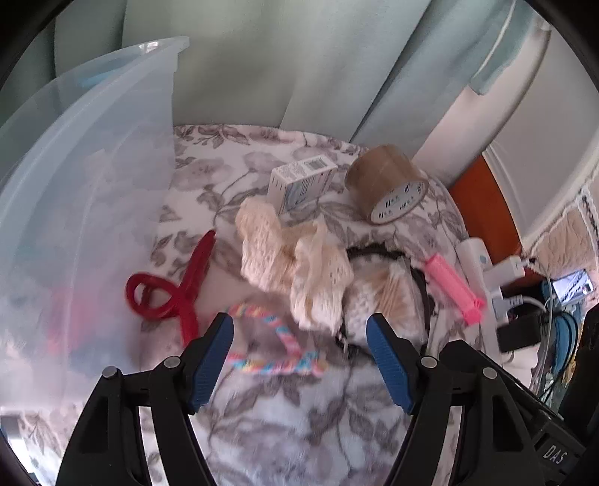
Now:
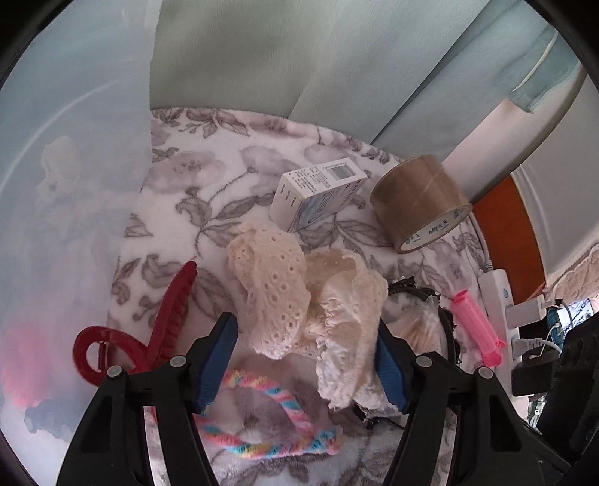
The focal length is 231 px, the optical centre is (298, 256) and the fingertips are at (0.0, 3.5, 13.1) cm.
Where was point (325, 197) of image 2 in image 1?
[305, 183]
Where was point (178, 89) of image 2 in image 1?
[191, 110]
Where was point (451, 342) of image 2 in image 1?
[425, 296]
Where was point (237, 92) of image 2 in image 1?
[236, 109]
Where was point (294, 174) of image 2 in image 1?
[281, 168]
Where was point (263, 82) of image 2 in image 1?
[256, 99]
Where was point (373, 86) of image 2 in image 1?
[343, 92]
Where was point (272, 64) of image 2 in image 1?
[262, 86]
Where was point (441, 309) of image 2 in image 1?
[412, 268]
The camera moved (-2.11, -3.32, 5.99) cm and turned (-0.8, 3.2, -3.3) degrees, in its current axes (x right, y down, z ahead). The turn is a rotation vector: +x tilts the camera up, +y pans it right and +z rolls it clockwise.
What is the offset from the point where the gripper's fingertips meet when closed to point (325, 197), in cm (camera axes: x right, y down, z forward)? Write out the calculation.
Match in image 1: (305, 183)
Lens distortion: small
Without the rotation = (305, 183) rotated by (0.8, -3.2, 3.3) degrees = (296, 180)
Disparity in x = 296 - 325 = -29 px
Pixels from centre = 296 - 298 = -2 px
Depth = (focal length · move right - pixels from centre · move ahead) / disparity = (231 · (-2.11) - (-2) · 5.99) / (-29) = (-487.41 - (-11.98)) / (-29) = -475.43 / (-29) = 16.4 cm
Right of the camera = (x - centre x) · depth / focal length = (325 - 298) · 16.4 / 231 = 1.9 cm
Down from the camera = (y - centre y) · depth / focal length = (197 - 256) · 16.4 / 231 = -4.2 cm
Offset = (right, down, depth) - fingertips = (1.9, -4.2, 16.4) - (0.0, 3.5, 13.1) = (1.9, -7.7, 3.3) cm
If I closed now, would that point be between the fingertips? no
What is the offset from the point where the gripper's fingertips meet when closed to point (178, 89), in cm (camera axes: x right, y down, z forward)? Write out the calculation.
Match in image 1: (191, 110)
Lens distortion: too large to triangulate
Depth by eye ≈ 18.0 cm
Right of the camera ≈ -13.3 cm
Down from the camera ≈ -18.6 cm
Offset = (right, down, depth) - fingertips = (-13.3, -18.6, 18.0) - (0.0, 3.5, 13.1) = (-13.3, -22.1, 4.9) cm
If I closed now, would that point be between the fingertips? no
